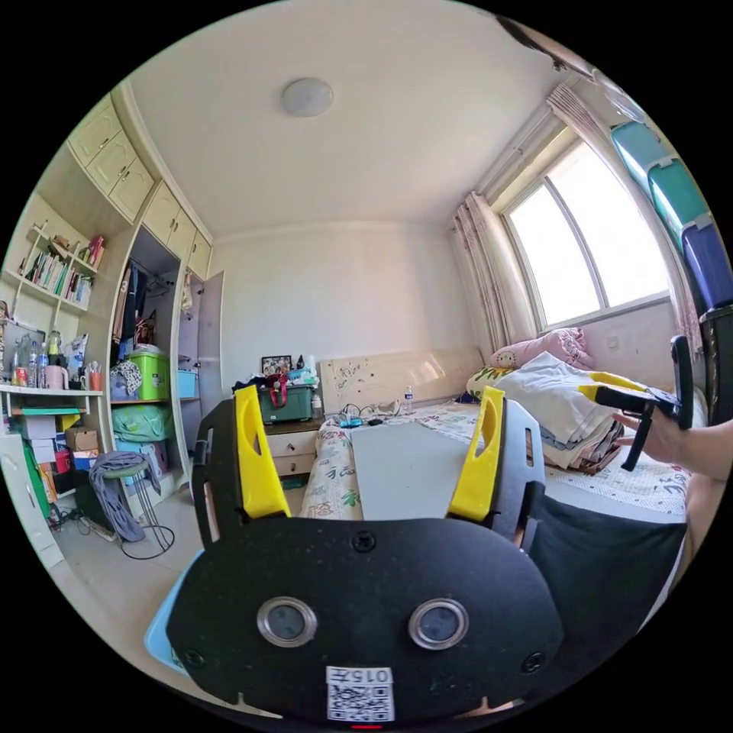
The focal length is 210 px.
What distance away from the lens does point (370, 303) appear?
2.479m

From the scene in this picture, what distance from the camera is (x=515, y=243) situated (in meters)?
1.876

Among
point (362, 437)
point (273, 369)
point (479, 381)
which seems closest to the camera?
point (362, 437)

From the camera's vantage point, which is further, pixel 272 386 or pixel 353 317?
pixel 353 317

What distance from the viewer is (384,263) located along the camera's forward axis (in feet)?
8.370

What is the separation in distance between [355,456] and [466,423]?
734 mm

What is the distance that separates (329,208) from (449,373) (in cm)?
260.4

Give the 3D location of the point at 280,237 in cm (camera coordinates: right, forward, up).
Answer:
(-117.5, 237.8, 181.5)

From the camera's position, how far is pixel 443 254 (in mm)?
2712

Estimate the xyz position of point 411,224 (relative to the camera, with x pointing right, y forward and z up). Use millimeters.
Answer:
(640, 2682, 2187)

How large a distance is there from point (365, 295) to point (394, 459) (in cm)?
210.7

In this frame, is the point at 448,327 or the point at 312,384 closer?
the point at 312,384

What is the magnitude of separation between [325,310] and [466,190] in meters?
2.352

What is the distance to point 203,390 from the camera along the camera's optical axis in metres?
2.053

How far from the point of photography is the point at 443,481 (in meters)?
0.539

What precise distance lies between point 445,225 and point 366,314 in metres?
1.981

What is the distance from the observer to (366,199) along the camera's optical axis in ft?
7.041

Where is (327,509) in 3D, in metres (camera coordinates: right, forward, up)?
(-0.108, 0.497, -0.363)

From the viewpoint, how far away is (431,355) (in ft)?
8.286

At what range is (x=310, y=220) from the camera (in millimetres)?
2397

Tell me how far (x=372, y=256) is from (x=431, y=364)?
157.2 centimetres

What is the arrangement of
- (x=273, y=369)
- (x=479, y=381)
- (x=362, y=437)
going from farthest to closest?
(x=273, y=369) → (x=479, y=381) → (x=362, y=437)
